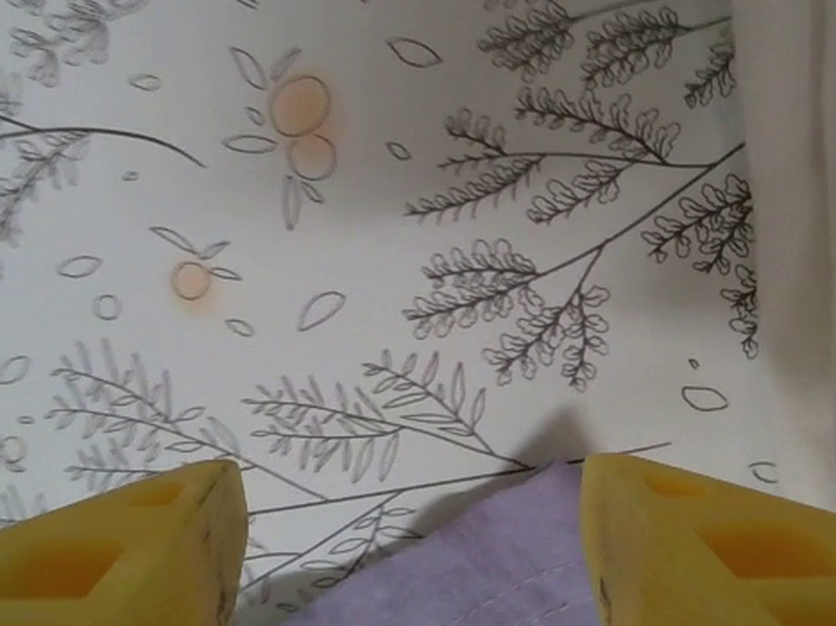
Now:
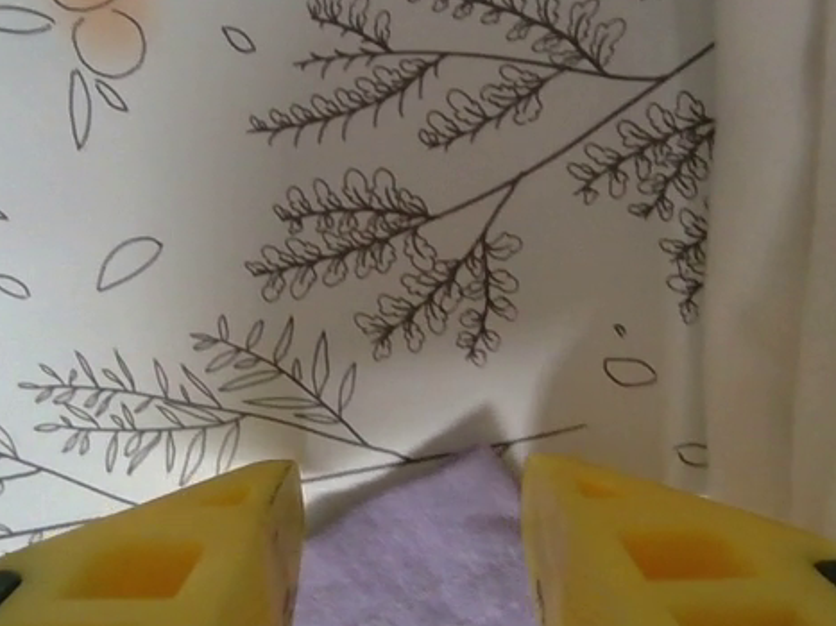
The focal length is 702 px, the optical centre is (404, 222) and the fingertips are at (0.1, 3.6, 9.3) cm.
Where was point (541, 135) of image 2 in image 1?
[619, 210]
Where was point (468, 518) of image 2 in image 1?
[559, 516]
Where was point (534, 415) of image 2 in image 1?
[629, 433]
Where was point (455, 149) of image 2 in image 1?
[555, 223]
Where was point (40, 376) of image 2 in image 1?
[257, 394]
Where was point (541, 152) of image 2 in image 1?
[620, 224]
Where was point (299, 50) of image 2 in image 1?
[440, 156]
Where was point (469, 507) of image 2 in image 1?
[560, 507]
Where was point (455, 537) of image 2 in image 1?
[551, 532]
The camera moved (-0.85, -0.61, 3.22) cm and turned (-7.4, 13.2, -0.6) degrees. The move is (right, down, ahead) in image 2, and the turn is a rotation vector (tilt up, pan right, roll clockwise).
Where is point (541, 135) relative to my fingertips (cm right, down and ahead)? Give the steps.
Match in image 1: (619, 210)
Lens distortion: small
Corrected for the turn = (619, 210) rotated by (7.4, -13.2, 0.6) degrees = (453, 122)
Shift in x = 453 - 541 = -88 px
Pixels from centre = 453 - 404 = 49 px
Depth = (focal length * move right - pixels from centre * move ahead) / shift = (702 * (-0.85) - 49 * 3.22) / (-88) = (-596.7 - 157.78) / (-88) = -754.48 / (-88) = 8.6 cm
Right of the camera = (x - centre x) * depth / focal length = (541 - 404) * 8.6 / 702 = 1.7 cm
Down from the camera = (y - centre y) * depth / focal length = (135 - 222) * 8.6 / 702 = -1.1 cm
Offset = (right, down, depth) - fingertips = (1.7, -1.1, 8.6) - (0.1, 3.6, 9.3) = (1.6, -4.7, -0.7) cm
Between the fingers? no
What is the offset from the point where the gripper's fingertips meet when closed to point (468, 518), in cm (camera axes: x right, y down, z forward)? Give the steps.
Match in image 1: (559, 516)
Lens distortion: small
Corrected for the turn = (559, 516) rotated by (7.4, -13.2, 0.6) degrees = (389, 410)
Shift in y = 410 - 518 = -108 px
Pixels from centre = 410 - 222 = 188 px
Depth = (focal length * move down - pixels from centre * move ahead) / shift = (702 * (-0.61) - 188 * 3.22) / (-108) = (-428.22 - 605.36) / (-108) = -1033.58 / (-108) = 9.6 cm
Right of the camera = (x - centre x) * depth / focal length = (468 - 404) * 9.6 / 702 = 0.9 cm
Down from the camera = (y - centre y) * depth / focal length = (518 - 222) * 9.6 / 702 = 4.0 cm
Offset = (right, down, depth) - fingertips = (0.9, 4.0, 9.6) - (0.1, 3.6, 9.3) = (0.8, 0.4, 0.3) cm
Between the fingers? yes
